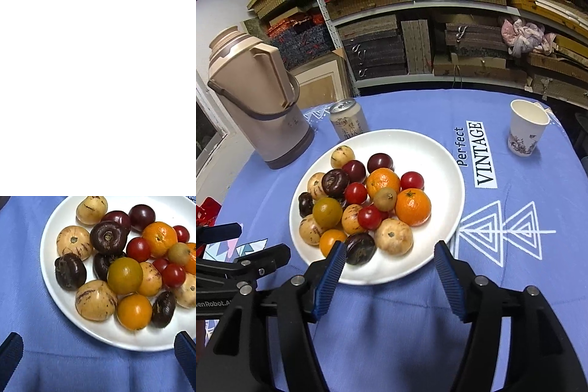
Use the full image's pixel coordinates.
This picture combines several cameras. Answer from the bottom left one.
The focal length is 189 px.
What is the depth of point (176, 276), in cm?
19.3
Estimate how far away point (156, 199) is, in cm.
27.9
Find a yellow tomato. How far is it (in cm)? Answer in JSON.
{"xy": [135, 312], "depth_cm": 18.5}
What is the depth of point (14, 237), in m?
0.263
